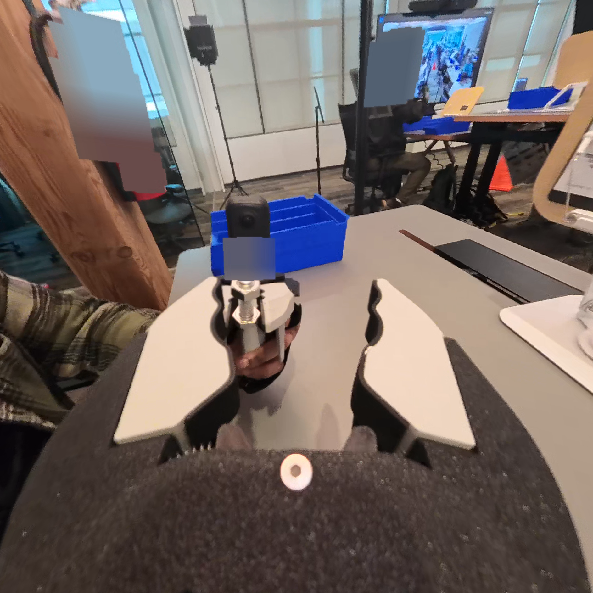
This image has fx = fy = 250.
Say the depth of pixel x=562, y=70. Around 57.1 in.
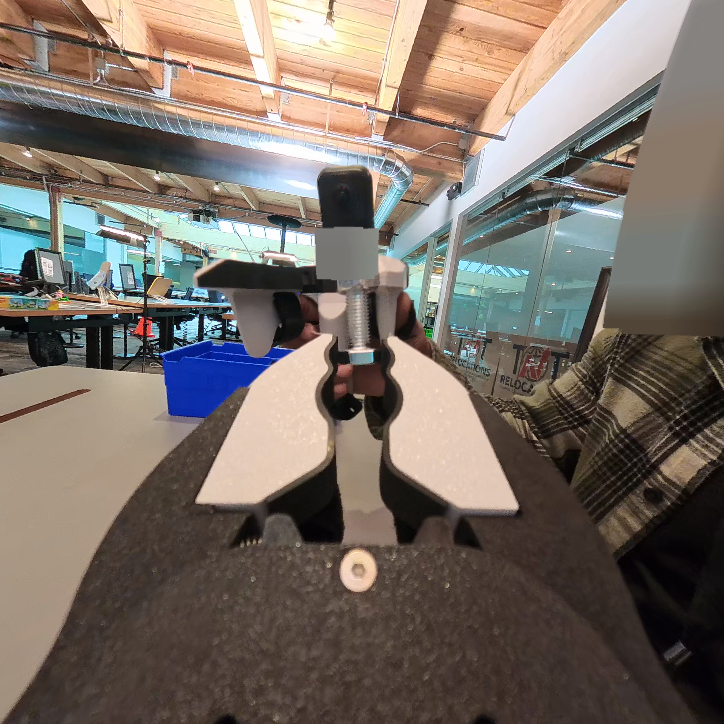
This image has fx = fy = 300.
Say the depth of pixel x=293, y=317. Around 8.9 in.
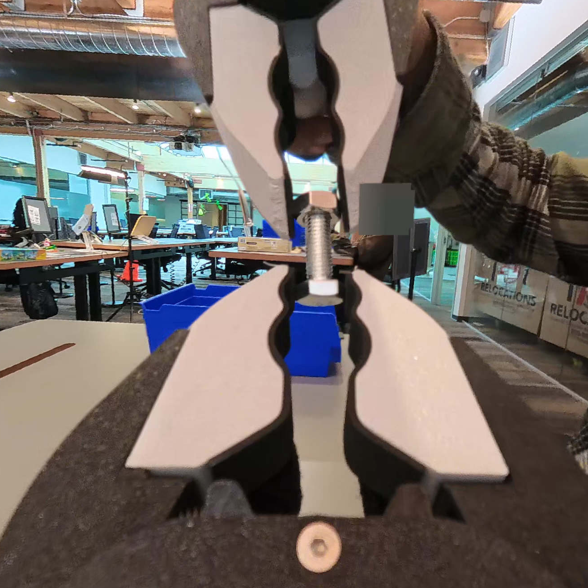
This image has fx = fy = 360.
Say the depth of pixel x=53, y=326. Around 30.5 in.
